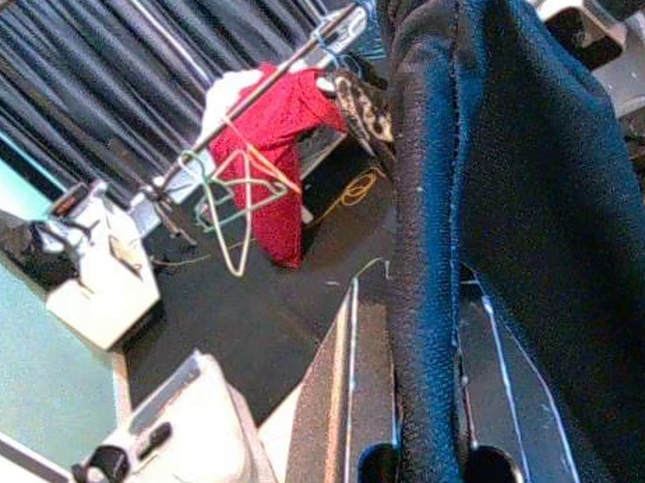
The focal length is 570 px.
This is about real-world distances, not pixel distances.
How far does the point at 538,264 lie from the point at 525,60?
38 millimetres

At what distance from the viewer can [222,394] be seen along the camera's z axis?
53.76 inches

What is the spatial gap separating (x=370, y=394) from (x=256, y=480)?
4.036 ft

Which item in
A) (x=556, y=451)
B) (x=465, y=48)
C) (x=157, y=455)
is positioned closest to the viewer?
(x=556, y=451)

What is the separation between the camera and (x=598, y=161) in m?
0.098

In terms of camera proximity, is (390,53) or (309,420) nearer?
(309,420)

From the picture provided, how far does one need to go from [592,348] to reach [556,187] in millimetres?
31

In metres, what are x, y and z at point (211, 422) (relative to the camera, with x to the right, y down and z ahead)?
(-0.239, 0.390, 1.276)

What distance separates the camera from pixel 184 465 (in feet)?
3.994

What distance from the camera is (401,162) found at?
0.252ft

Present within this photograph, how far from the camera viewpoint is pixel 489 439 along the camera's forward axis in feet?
0.203

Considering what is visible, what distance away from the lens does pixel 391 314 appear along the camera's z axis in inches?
2.84

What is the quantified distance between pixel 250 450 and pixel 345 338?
1.277 metres

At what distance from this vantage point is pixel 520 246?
0.341 ft

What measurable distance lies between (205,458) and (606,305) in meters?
1.214

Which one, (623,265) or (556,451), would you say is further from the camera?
(623,265)

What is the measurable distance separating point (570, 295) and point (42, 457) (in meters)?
1.668

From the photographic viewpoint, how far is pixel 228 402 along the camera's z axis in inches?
52.79

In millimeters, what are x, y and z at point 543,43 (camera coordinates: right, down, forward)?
(40, -36, 98)

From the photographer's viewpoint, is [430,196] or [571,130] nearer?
[430,196]

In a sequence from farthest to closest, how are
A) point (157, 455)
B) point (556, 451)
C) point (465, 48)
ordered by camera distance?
point (157, 455)
point (465, 48)
point (556, 451)

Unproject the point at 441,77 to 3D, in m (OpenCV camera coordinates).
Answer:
(0.017, -0.024, 0.080)

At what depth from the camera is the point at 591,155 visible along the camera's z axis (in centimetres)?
9.8
